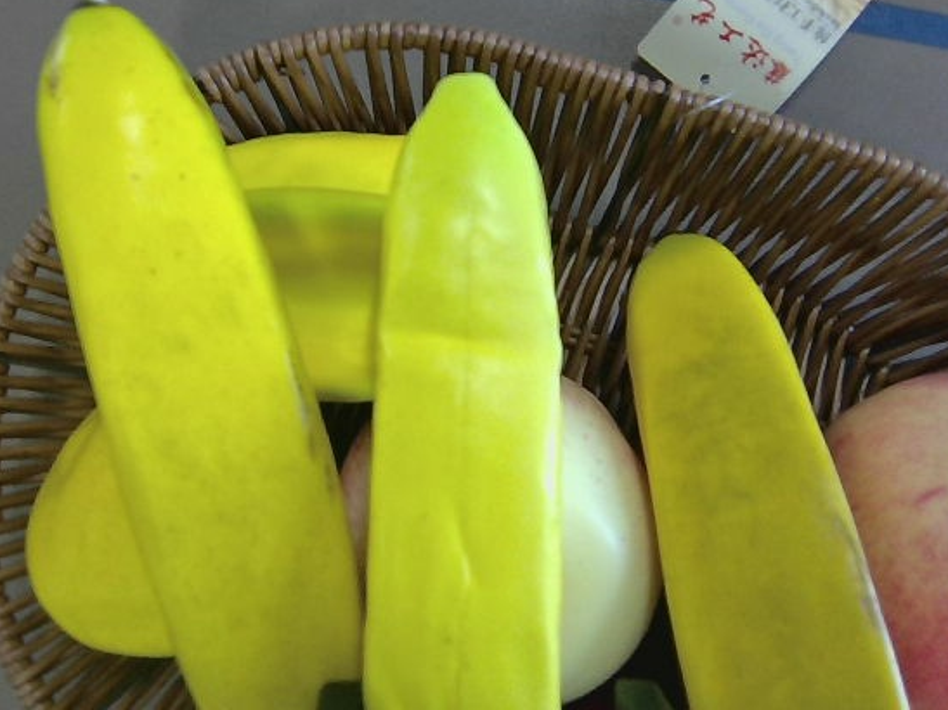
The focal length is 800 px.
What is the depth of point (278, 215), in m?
0.18
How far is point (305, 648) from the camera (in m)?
0.14
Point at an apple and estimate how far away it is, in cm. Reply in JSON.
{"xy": [900, 442], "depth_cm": 17.3}
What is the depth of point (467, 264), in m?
0.14
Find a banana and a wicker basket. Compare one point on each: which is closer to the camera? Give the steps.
Banana: at (777, 619), depth ≈ 15.0 cm
Wicker basket: at (850, 234), depth ≈ 21.1 cm
Comparison: 15.0 < 21.1
Answer: banana
